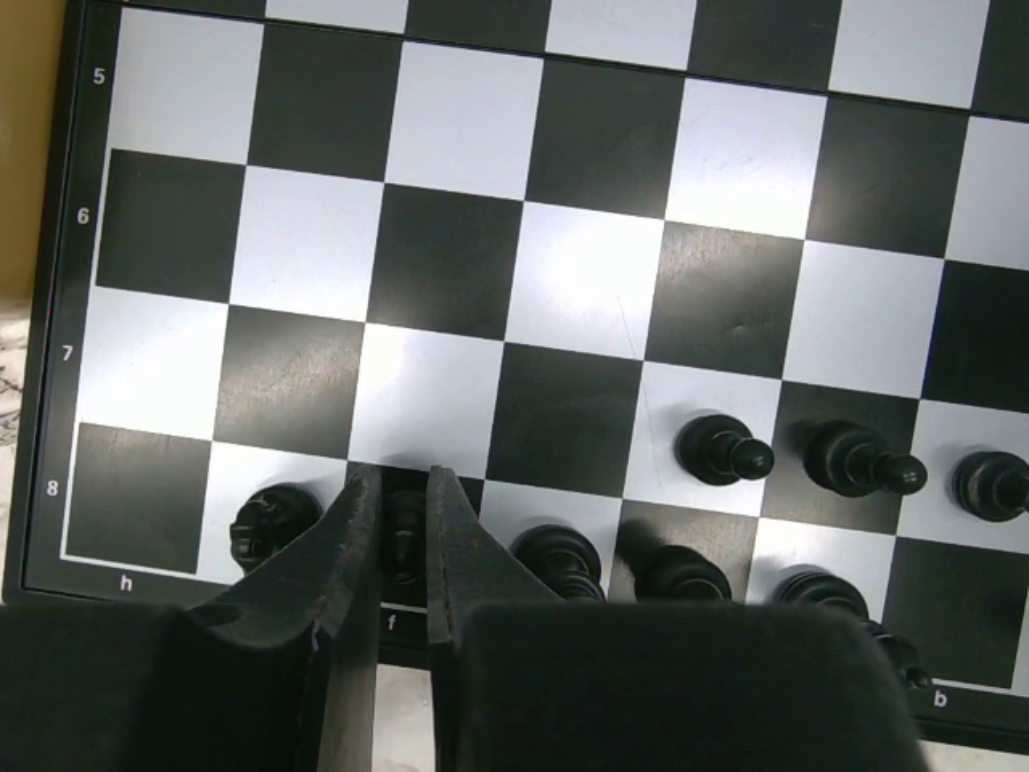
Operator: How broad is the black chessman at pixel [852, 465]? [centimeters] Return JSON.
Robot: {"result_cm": 1.4}
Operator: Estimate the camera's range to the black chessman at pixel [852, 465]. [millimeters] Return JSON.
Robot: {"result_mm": 148}
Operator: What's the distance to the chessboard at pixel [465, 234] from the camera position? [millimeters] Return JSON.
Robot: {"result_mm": 156}
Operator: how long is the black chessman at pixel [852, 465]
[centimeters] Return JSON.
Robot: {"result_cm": 2.3}
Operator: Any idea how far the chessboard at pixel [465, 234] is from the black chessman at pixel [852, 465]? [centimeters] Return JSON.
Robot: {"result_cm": 9.8}
